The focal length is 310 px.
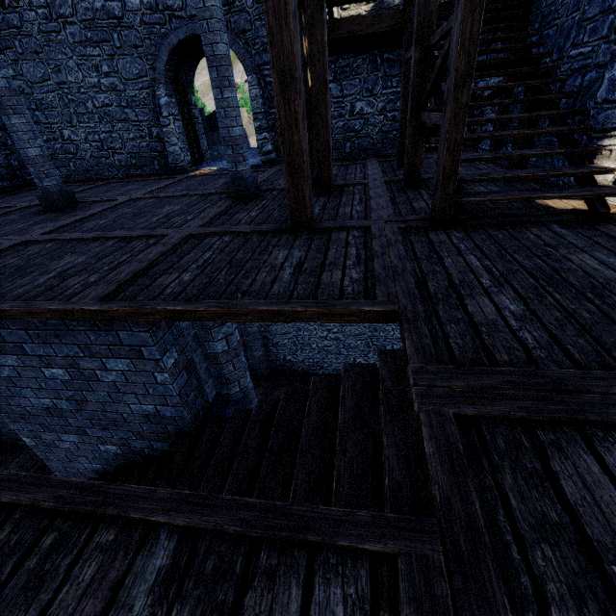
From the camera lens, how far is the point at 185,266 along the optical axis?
12.0 ft

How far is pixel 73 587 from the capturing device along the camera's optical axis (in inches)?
44.6

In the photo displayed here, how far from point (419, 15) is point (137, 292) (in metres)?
5.63

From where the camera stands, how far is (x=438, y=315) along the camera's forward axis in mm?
2377

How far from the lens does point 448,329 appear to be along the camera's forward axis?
2203mm

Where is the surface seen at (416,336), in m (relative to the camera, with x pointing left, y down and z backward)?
(-0.75, 0.20, -2.12)

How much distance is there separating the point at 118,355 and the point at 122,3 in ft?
37.8

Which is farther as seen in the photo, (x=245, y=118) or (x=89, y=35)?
(x=245, y=118)

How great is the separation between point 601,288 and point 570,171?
2146mm

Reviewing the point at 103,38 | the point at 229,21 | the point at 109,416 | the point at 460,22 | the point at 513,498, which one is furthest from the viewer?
the point at 103,38

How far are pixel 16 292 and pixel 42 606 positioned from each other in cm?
353

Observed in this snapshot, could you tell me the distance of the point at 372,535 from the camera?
45.6 inches

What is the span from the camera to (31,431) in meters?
4.55

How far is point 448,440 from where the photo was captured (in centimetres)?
145

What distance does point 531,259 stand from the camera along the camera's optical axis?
3.00 m

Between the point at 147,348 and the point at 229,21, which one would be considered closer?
the point at 147,348

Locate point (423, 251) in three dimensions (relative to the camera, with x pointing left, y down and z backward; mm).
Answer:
(-1265, -619, -3387)

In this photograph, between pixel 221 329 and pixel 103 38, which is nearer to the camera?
pixel 221 329

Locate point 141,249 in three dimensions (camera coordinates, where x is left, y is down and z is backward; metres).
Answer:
(2.33, -0.81, -4.30)

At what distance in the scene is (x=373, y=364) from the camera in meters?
3.03

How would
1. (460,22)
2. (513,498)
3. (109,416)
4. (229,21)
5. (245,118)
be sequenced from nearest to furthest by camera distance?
(513,498) < (460,22) < (109,416) < (229,21) < (245,118)

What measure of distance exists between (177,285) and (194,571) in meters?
2.59

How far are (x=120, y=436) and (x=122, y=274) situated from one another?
233cm
